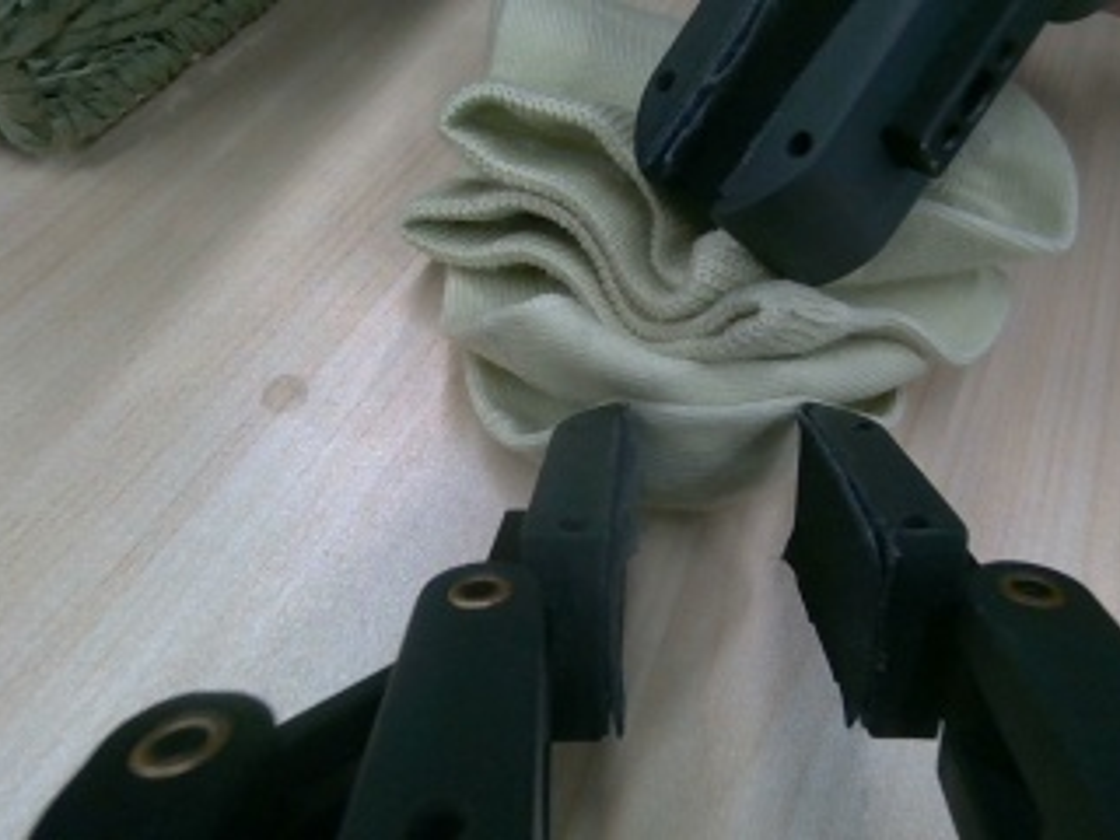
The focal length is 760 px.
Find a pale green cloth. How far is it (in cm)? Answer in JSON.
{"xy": [610, 306], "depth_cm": 9.6}
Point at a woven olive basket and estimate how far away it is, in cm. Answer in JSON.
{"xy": [36, 68], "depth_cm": 10.7}
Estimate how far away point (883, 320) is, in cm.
9.6
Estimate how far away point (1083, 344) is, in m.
0.16
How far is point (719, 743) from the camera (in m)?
0.10
